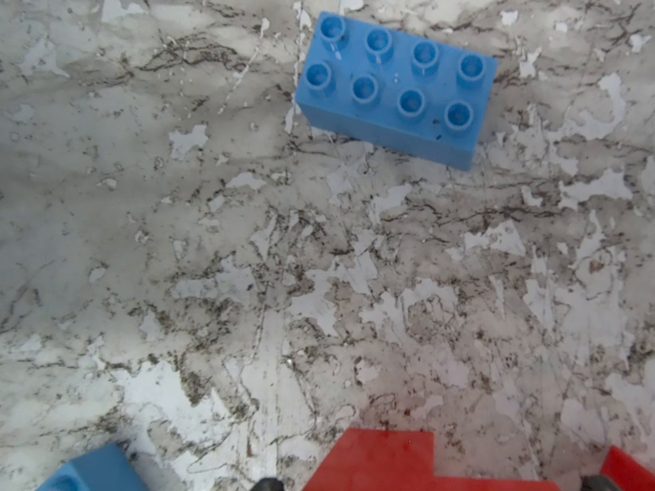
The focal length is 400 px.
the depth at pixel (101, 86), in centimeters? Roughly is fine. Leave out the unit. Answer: 19
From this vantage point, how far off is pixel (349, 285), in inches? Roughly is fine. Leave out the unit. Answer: 6
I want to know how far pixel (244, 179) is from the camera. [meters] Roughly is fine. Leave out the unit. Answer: 0.17
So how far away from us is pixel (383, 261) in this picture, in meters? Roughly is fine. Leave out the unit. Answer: 0.15
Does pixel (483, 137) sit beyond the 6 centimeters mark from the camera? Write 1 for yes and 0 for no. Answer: 1
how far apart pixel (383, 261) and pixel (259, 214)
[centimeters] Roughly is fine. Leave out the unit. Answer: 5
